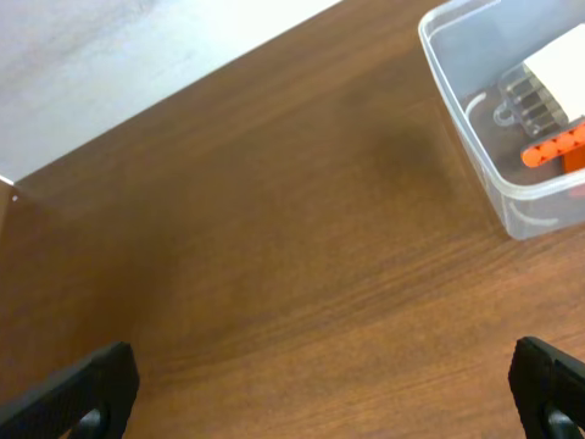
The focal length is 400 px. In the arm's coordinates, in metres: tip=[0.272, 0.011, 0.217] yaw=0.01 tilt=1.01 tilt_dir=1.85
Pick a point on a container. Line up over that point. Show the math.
Container: at (480, 34)
Going straight down, the gripper lands at: (447, 410)
Error right in the picture ≈ 0.076 m
Error up in the picture ≈ 0.283 m
Picture right, in the arm's axes = (cos(yaw), sin(yaw)) = (cos(0.01), sin(0.01)) = (1.000, 0.010)
Picture up, in the arm's axes = (-sin(yaw), cos(yaw)) = (-0.010, 1.000)
Move = error right × picture right + error up × picture up = 0.076 × (1.000, 0.010) + 0.283 × (-0.010, 1.000) = (0.073, 0.284) m
New position = tip + move = (0.272, 0.011) + (0.073, 0.284) = (0.345, 0.295) m
Distance to move = √(0.073² + 0.284²) = 0.293 m
Lined up already (within 0.02 m)? 0.293 ≥ 0.02, so no
